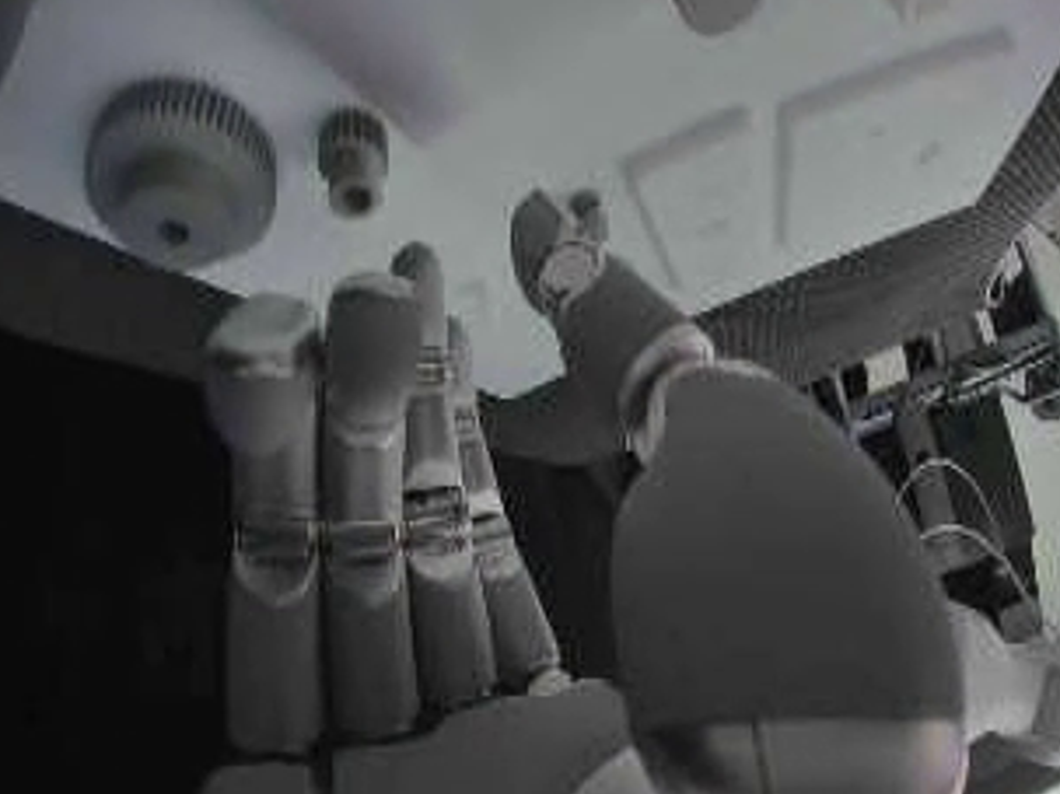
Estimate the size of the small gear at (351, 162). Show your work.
Real span: about 2.6 cm
Endpoints: (351, 110), (351, 218)
Apparent span = 218 - 110 = 108 px
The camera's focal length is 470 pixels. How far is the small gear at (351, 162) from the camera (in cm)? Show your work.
Depth = focal length * real span / apparent span = 470 * 2.6 / 108 = 11.3 cm
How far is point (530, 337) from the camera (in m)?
0.298
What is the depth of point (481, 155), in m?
0.154
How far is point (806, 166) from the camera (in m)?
0.185
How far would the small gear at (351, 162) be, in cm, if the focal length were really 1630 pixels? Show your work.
Depth = focal length * real span / apparent span = 1630 * 2.6 / 108 = 39.2 cm
